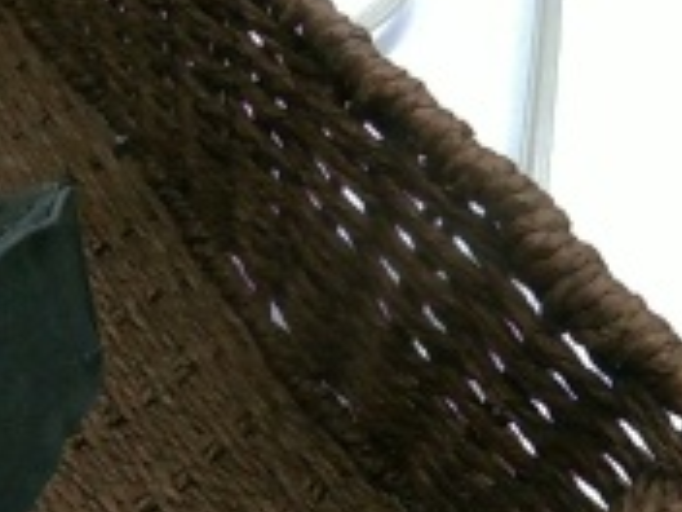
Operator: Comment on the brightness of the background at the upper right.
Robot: It is very bright and looks washed out to almost pure white.
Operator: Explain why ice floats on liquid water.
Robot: Water expands as it freezes, so ice is less dense than liquid water.
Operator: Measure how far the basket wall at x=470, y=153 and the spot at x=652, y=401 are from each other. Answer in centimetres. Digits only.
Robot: 5.0
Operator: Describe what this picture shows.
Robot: A close view into a brown woven basket with a thick braided rim, with part of a dark greenish object at the left edge and a bright white background beyond the rim.
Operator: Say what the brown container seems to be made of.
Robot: Woven wicker or a similar fibre
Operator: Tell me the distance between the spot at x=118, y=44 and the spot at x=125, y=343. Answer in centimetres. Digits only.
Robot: 8.5
